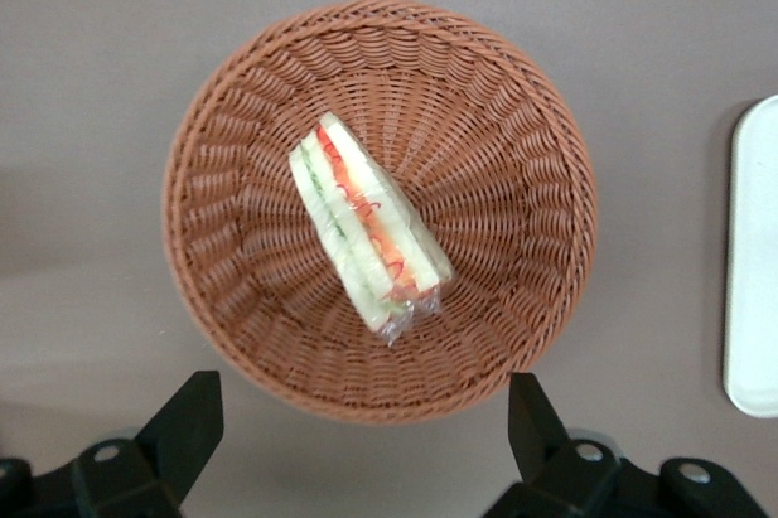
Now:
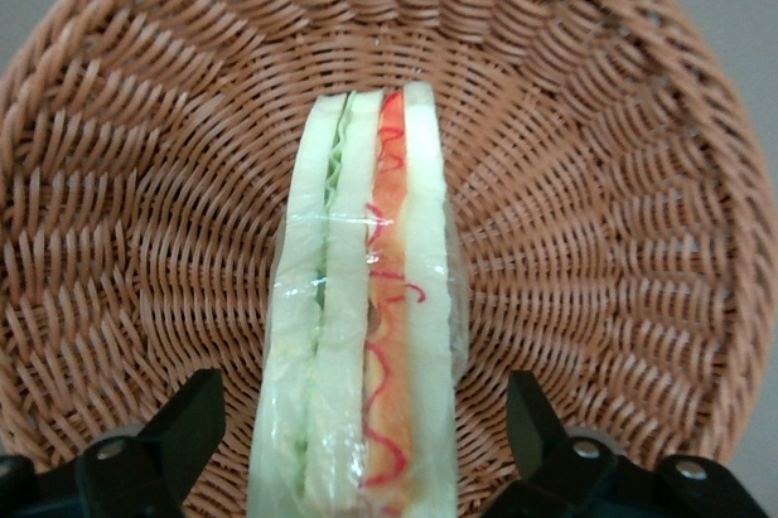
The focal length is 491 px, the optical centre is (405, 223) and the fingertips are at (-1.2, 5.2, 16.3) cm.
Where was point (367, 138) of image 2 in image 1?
[320, 156]
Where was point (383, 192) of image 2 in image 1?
[339, 175]
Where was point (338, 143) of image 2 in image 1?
[310, 168]
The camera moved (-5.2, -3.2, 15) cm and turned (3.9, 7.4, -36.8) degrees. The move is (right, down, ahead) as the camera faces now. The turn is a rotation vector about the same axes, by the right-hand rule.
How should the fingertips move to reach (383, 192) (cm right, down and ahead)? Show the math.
Match in image 1: (339, 175)
Lens distortion: small
Corrected for the turn = (339, 175) rotated by (-3.9, -7.4, 36.8) degrees = (311, 155)
Shift in x = 311 - 383 = -72 px
Pixels from centre = 311 - 405 = -94 px
Depth = (focal length · move right - pixels from centre · move ahead) / shift = (491 · (-5.2) - (-94) · 15) / (-72) = (-2553.2 - (-1410)) / (-72) = -1143.2 / (-72) = 15.9 cm
Right of the camera = (x - centre x) · depth / focal length = (383 - 405) · 15.9 / 491 = -0.7 cm
Down from the camera = (y - centre y) · depth / focal length = (192 - 223) · 15.9 / 491 = -1.0 cm
Offset = (right, down, depth) - fingertips = (-0.7, -1.0, 15.9) - (-1.2, 5.2, 16.3) = (0.5, -6.2, -0.4) cm
Is that point where the fingertips would close? no
